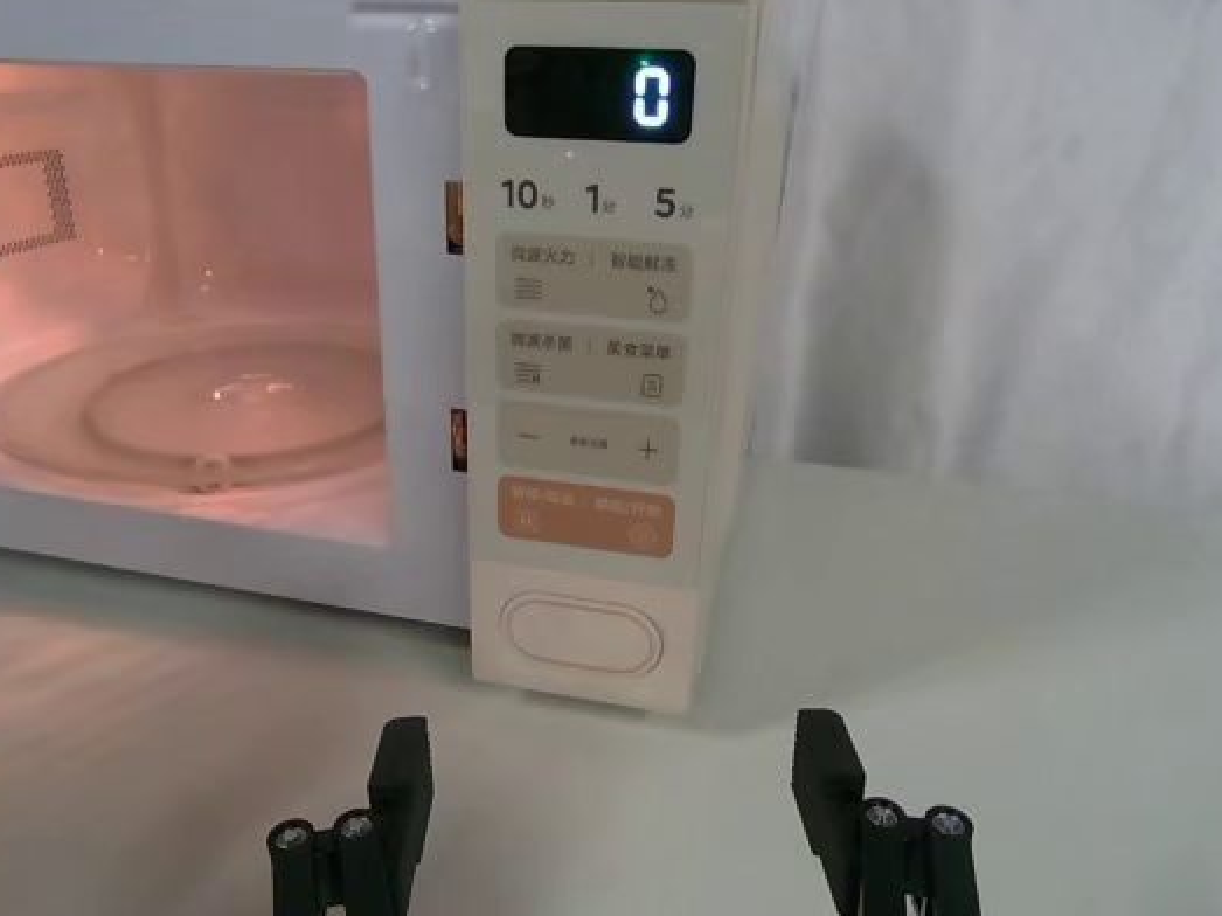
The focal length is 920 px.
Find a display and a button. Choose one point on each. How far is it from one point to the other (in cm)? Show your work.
Display: at (599, 94), depth: about 24.9 cm
Button: at (580, 636), depth: about 32.0 cm
Offset across the image: about 16.2 cm
Depth offset = 32.0 - 24.9 = 7.1 cm
Straight-line distance = sqrt(offset across the image^2 + depth offset^2) = sqrt(16.2^2 + 7.1^2) = 17.7 cm
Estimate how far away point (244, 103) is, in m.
0.60
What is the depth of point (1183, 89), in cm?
51.5
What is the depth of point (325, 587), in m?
0.38
